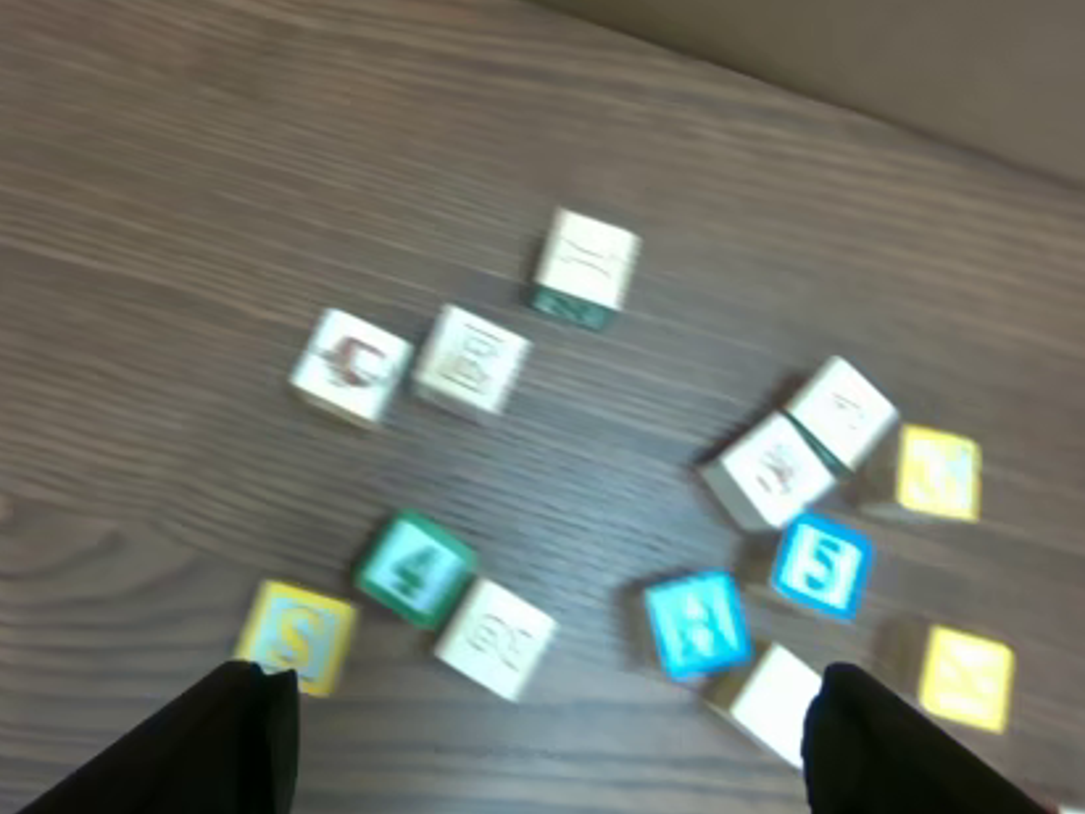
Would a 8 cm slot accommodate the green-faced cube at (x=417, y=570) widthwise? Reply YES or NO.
YES

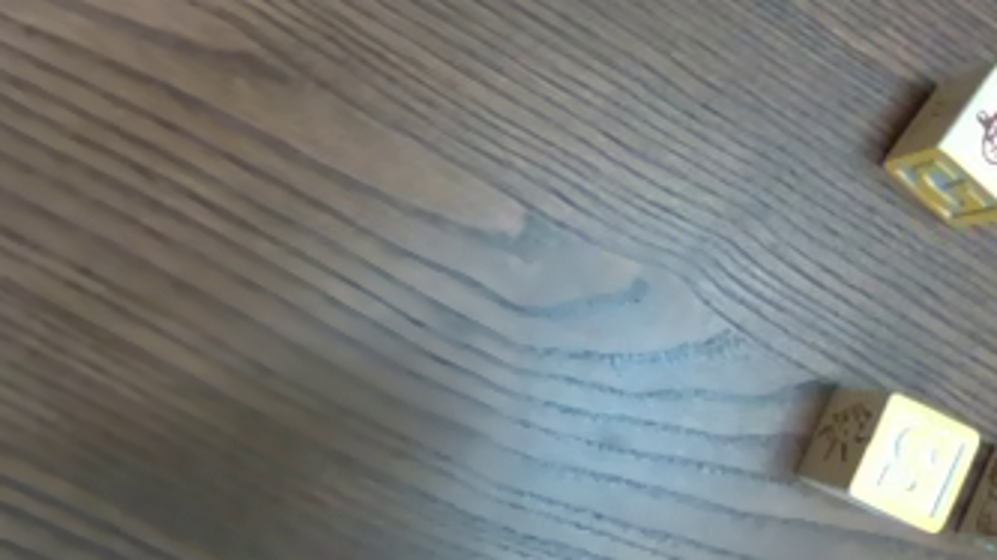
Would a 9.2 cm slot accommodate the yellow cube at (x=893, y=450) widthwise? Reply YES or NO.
YES

